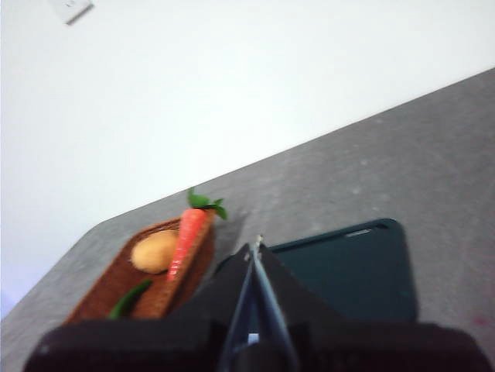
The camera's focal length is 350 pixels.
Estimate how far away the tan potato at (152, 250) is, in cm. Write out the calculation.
True size ~ 6.5 cm
Endpoints: (147, 272), (158, 231)
Size in the image = sqrt((158 - 147)**2 + (272 - 231)**2) = 42 px
Distance = focal length * true size / size in the image = 350 * 6.5 / 42 = 54.2 cm
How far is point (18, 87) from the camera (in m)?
0.865
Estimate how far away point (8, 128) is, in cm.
92.9
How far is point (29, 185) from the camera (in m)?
1.016
